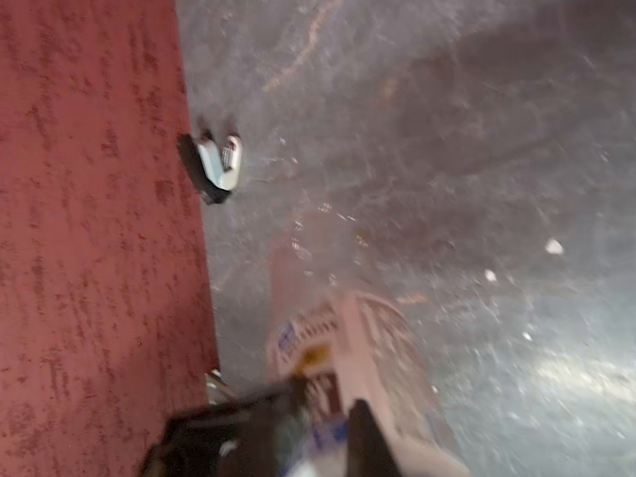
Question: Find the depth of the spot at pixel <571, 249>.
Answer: ~26 centimeters

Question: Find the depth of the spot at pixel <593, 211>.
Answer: ~24 centimeters

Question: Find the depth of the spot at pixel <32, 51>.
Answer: ~52 centimeters

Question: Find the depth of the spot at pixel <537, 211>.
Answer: ~26 centimeters

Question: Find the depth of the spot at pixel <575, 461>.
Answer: ~28 centimeters

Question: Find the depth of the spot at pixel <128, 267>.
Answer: ~62 centimeters

